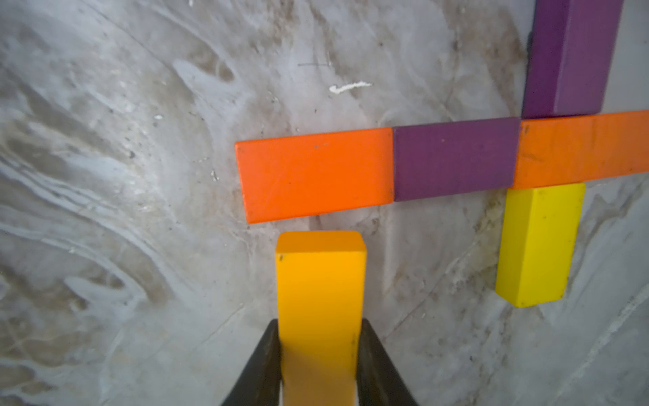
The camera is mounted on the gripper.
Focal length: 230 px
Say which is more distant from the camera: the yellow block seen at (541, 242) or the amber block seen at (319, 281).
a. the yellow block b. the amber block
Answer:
a
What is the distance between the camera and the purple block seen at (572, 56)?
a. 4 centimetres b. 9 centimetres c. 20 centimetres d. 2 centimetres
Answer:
b
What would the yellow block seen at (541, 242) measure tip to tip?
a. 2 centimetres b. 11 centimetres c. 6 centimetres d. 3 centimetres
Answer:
c
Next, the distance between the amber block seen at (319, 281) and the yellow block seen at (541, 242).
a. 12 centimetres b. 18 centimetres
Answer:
a
